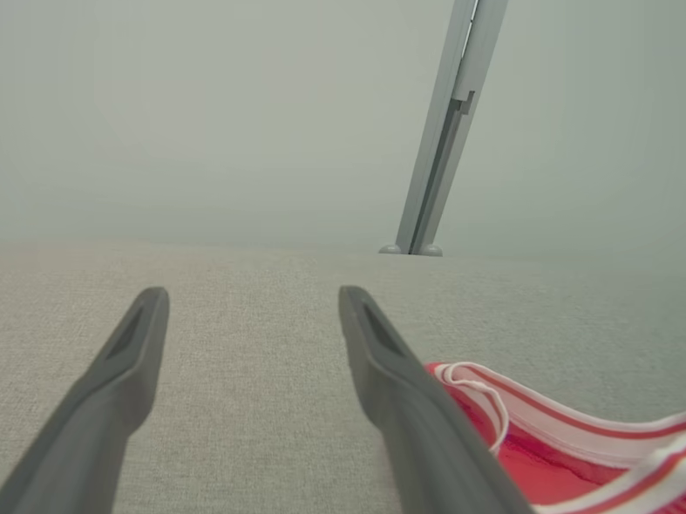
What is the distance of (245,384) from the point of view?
0.854 ft

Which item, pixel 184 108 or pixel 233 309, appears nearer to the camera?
pixel 233 309

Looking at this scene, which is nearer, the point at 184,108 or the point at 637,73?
the point at 184,108

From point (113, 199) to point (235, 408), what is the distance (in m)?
0.541

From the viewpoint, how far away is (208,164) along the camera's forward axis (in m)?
0.651

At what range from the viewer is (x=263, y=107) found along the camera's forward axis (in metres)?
0.630

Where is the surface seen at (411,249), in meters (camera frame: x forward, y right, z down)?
(0.805, 0.121, -0.012)

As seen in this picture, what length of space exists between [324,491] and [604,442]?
139mm

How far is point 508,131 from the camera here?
0.725 metres

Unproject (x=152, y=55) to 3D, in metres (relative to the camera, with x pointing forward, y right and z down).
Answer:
(0.565, -0.265, -0.285)

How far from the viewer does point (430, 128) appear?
70.0 cm

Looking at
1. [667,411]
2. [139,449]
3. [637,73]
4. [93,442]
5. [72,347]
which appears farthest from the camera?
[637,73]

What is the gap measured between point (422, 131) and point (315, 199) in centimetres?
19.3

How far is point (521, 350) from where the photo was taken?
1.096 ft

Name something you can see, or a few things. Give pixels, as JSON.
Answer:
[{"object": "jersey", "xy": [620, 467]}]

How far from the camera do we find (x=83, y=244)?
390 mm

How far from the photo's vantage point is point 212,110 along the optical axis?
616 millimetres

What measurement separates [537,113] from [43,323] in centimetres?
72.8
